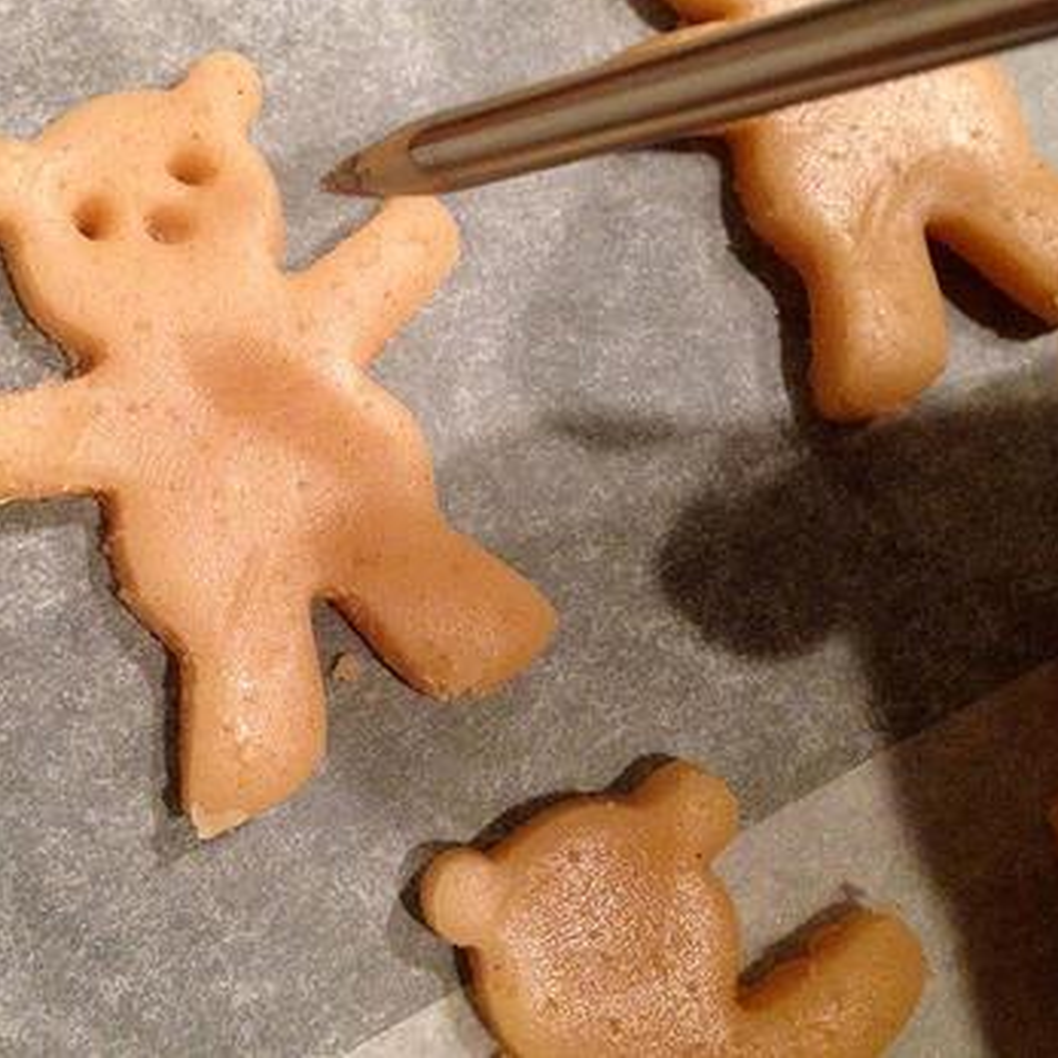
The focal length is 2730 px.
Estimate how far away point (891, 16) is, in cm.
19.4
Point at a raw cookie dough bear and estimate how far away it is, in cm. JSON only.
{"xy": [230, 422], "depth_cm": 26.4}
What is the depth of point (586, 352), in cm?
28.4
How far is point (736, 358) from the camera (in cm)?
28.7
